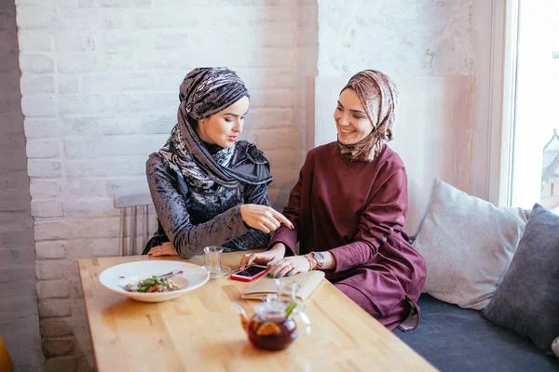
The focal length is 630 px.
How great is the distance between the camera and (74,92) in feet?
8.59

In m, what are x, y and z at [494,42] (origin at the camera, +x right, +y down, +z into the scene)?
(0.91, -0.61, 2.64)

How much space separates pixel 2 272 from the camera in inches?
119

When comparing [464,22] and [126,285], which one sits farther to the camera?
[464,22]

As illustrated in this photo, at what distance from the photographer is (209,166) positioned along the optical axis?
2.28m

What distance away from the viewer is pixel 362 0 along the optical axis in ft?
8.79

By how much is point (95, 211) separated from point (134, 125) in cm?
41

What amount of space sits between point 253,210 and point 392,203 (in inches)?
21.8

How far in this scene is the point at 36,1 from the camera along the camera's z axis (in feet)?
8.28

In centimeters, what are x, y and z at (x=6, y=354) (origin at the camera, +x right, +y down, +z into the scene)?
(-95, 59, 219)

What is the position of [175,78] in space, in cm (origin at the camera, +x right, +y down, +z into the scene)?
(-45, -47, 270)

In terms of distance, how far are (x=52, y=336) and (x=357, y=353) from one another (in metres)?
1.85

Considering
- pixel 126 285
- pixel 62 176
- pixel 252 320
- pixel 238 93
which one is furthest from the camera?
pixel 62 176

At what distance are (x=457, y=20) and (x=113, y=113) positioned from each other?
5.11 feet

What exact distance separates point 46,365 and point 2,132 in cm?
110

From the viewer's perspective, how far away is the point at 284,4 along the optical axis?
279 cm

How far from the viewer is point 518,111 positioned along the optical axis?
8.43 feet

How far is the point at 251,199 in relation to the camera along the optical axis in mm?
2387

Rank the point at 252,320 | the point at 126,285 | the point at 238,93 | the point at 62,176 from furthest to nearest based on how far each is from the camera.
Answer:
the point at 62,176, the point at 238,93, the point at 126,285, the point at 252,320

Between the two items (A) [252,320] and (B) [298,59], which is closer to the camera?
(A) [252,320]

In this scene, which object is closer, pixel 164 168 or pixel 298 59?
pixel 164 168

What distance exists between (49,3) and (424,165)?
172 cm

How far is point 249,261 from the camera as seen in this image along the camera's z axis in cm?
201
